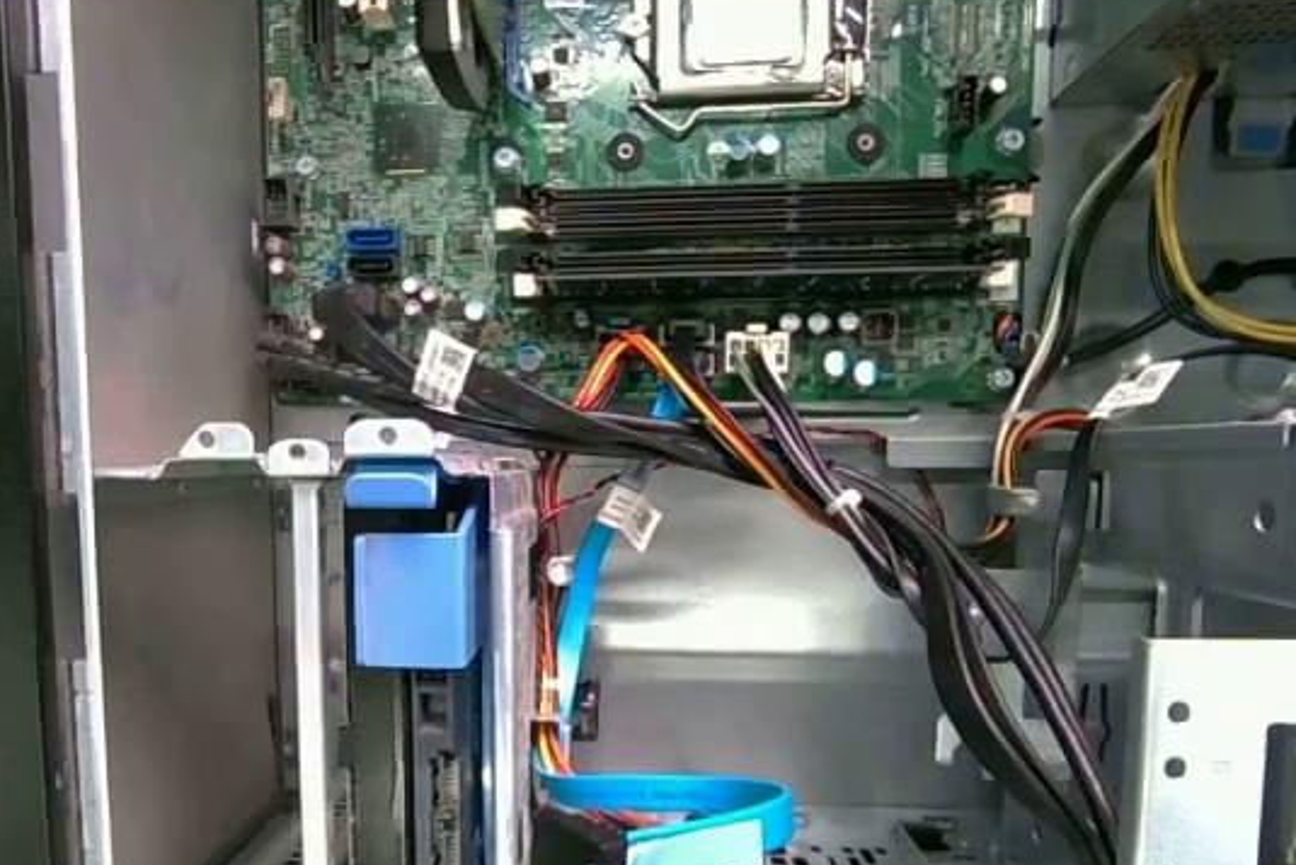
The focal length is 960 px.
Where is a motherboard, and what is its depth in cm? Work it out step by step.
Position in the image: (727, 161)
Edge pixels: (265, 185), (1028, 185)
Size in the image = 1028 − 265 = 763 px
True size ≈ 23.7 cm
Depth = focal length × true size / size in the image = 960 × 23.7 / 763 = 29.8 cm
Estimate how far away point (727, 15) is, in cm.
29.5
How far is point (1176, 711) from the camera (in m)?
0.165
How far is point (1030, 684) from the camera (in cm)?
22.4
